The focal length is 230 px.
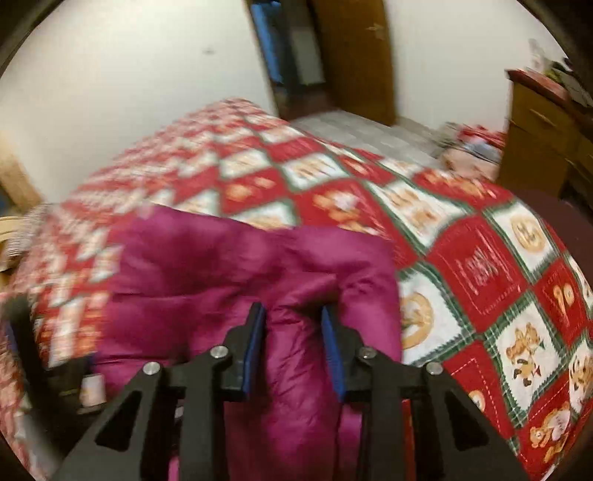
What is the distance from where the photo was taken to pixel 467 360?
107 mm

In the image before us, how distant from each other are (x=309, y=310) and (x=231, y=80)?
7.390ft

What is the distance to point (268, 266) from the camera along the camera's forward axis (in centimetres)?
12.6

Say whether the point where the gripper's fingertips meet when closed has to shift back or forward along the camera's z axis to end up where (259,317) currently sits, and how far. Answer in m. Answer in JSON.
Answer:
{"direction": "back", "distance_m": 0.026}

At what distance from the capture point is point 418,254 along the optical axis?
0.180m

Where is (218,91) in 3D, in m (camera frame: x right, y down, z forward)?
(-0.664, -1.466, 1.621)

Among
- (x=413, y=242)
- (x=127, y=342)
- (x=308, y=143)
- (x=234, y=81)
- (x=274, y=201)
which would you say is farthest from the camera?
(x=234, y=81)

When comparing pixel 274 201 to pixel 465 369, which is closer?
pixel 465 369

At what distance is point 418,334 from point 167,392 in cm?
14.8

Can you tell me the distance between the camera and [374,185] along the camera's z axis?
0.921 feet

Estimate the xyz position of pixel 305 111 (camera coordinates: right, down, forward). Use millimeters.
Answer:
(173, -1782, 2487)

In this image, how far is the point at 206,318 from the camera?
0.394ft

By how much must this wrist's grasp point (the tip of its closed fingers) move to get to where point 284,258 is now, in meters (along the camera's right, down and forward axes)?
(-0.005, -0.033, 0.002)

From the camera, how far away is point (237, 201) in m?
0.298

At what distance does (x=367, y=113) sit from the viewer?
6.213 feet

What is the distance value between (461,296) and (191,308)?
18.8 centimetres

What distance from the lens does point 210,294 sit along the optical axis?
0.410 feet

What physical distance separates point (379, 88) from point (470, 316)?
7.064 ft

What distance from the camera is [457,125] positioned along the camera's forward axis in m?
1.024

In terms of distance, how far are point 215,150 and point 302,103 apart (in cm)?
275.9

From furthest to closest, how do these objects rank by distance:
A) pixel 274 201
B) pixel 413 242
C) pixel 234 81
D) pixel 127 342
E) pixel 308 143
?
pixel 234 81
pixel 308 143
pixel 274 201
pixel 413 242
pixel 127 342

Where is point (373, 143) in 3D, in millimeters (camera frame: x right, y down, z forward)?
(647, -868, 1592)

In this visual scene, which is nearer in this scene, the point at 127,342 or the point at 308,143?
the point at 127,342

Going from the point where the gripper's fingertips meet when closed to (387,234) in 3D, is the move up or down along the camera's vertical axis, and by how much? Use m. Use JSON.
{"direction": "up", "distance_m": 0.054}

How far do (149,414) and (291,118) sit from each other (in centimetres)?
287.4

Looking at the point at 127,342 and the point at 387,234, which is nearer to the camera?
the point at 127,342

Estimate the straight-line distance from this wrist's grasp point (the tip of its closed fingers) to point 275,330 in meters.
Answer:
0.028
